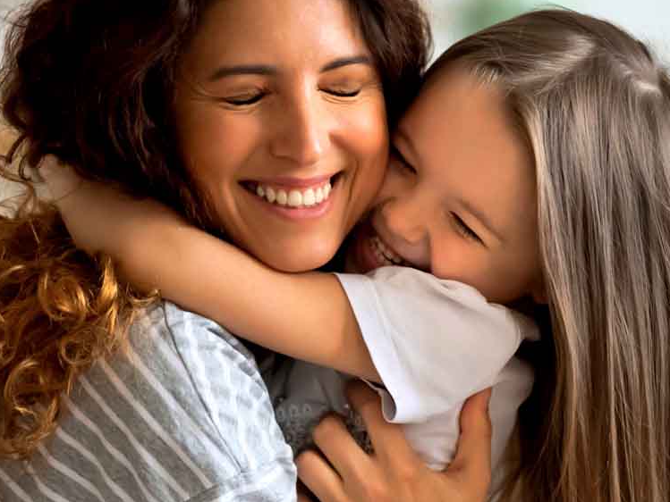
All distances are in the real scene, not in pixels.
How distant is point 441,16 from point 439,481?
2780mm

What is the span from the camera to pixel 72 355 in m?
1.18

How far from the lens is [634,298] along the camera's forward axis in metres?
1.34

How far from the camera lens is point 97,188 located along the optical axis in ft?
4.24

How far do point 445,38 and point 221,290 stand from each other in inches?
109

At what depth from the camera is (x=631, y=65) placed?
1366 mm

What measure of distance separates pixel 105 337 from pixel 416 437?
12.9 inches

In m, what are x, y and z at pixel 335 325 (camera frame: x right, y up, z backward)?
(0.00, -0.06, -1.28)

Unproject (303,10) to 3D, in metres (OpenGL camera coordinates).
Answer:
(-0.03, 0.19, -1.26)

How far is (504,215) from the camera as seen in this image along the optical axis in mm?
1326

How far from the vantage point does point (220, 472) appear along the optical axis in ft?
3.72

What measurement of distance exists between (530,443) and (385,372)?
0.77 feet

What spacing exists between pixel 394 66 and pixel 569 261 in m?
0.22

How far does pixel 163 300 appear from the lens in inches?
48.2

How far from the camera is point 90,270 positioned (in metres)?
1.26

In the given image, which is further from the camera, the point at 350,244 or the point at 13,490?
the point at 350,244

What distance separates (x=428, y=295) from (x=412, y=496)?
0.17 meters

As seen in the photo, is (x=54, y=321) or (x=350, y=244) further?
(x=350, y=244)

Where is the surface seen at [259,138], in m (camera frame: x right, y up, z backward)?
(-0.06, 0.09, -1.27)

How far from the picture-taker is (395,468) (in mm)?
1335
